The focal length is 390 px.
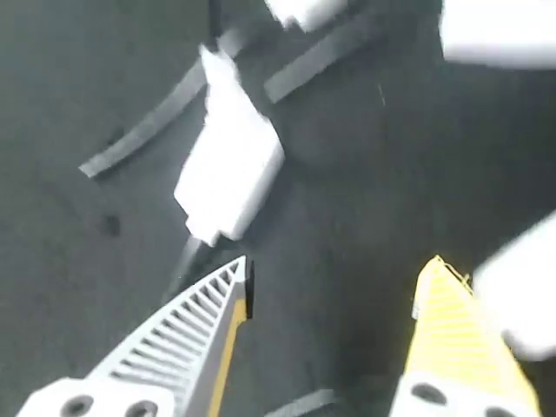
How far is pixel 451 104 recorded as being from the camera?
180 mm

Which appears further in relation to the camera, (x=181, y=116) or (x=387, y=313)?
(x=181, y=116)

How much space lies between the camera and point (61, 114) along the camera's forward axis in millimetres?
238

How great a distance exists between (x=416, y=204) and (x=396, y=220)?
1.1 cm

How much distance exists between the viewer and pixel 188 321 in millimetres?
96

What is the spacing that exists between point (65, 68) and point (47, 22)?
0.049 metres

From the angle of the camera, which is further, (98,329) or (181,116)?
(181,116)

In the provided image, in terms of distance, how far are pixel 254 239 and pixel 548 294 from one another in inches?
4.44

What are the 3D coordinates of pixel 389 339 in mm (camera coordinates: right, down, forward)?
(47, 53, 155)

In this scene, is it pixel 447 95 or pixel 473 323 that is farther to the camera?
pixel 447 95

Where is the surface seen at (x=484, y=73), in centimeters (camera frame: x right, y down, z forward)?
(9.8, -5.9, 18.0)

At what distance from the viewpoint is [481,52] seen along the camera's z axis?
0.579 feet

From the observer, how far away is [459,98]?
0.180 meters

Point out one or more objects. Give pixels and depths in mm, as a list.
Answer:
- loose plug (230, 166): 172 mm

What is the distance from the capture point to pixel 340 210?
0.580 feet

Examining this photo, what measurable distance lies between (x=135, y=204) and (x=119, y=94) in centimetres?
7.2

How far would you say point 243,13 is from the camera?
0.227 metres

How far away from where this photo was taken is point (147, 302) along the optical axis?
0.185m
